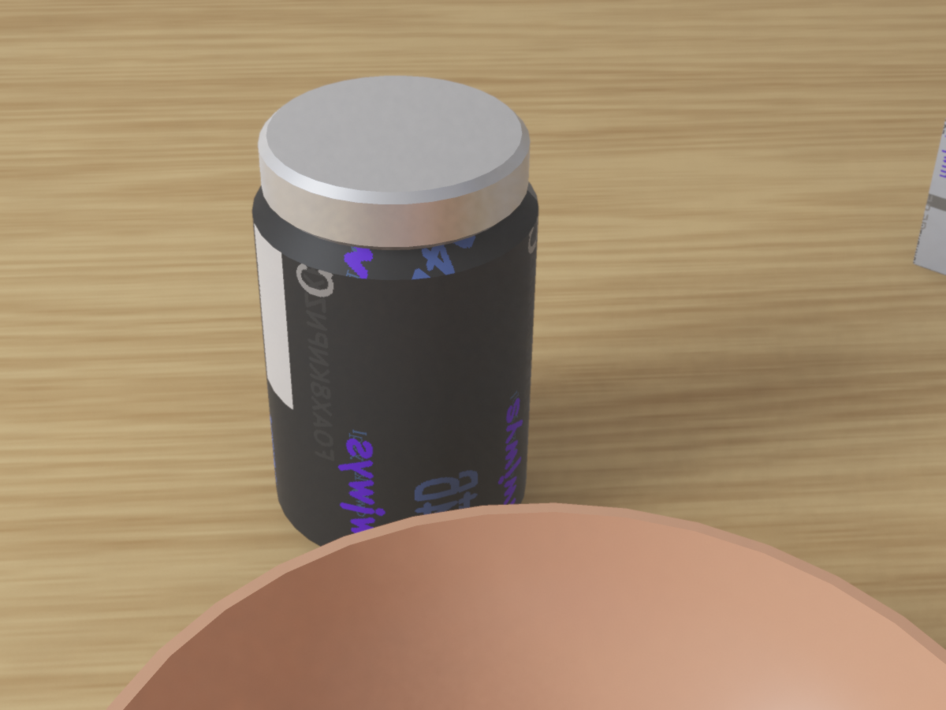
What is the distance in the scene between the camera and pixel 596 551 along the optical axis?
31.9 centimetres

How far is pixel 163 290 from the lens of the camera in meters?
0.492

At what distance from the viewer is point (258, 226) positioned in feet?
1.122

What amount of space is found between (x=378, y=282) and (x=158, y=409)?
140 mm

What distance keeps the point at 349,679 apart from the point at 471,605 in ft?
0.104

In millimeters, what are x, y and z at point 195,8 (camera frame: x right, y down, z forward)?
(-135, -169, 696)

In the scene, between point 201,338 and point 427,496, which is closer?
point 427,496

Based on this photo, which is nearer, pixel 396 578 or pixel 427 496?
pixel 396 578

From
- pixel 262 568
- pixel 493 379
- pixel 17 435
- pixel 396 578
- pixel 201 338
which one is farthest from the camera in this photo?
pixel 201 338

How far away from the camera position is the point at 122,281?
496 mm

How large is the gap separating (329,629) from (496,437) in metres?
0.077

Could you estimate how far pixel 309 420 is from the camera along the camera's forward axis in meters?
0.357

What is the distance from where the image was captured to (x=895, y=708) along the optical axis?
0.956ft

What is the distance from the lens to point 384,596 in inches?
12.36

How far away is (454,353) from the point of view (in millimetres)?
340

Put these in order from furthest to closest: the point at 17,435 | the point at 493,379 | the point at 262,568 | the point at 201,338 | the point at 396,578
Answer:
the point at 201,338 → the point at 17,435 → the point at 262,568 → the point at 493,379 → the point at 396,578

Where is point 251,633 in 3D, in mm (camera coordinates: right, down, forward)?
(-46, 58, 297)

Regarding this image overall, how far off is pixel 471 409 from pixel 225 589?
8.4cm

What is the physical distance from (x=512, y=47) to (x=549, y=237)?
0.171 meters

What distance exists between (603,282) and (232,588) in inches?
7.34

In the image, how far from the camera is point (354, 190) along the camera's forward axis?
0.317 m

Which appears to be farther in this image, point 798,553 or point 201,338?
point 201,338

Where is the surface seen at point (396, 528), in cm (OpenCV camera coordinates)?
(-1.7, 3.8, 31.2)
